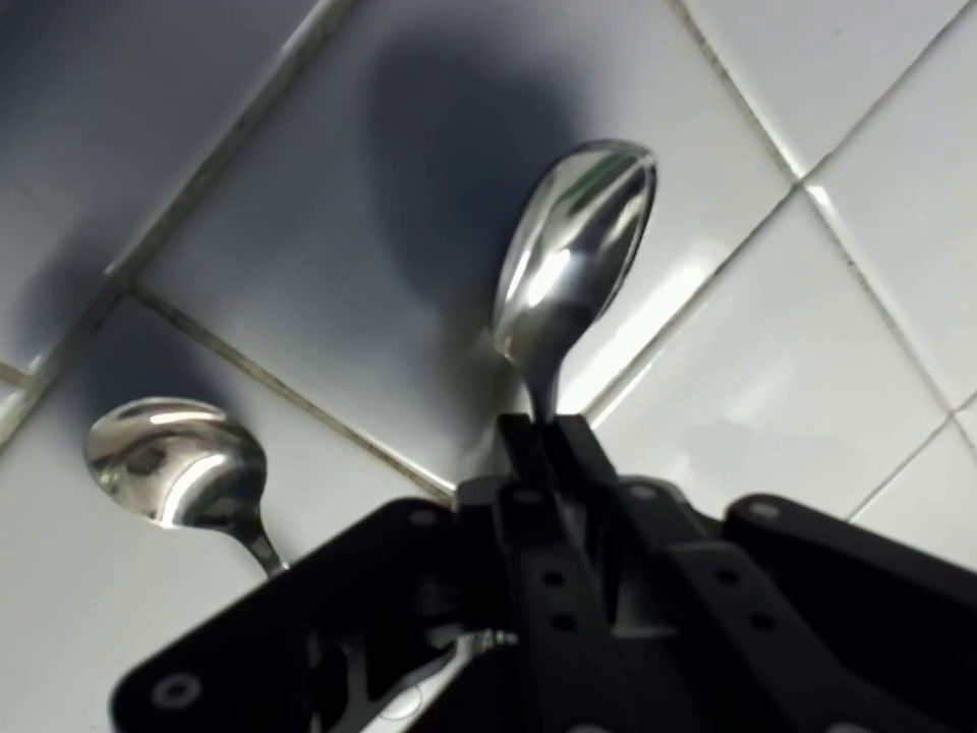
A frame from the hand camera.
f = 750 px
The real-world length of the shiny metal spoon located at <585, 215> comes to approximately 5cm.
The depth of the shiny metal spoon located at <585, 215> is 15cm.
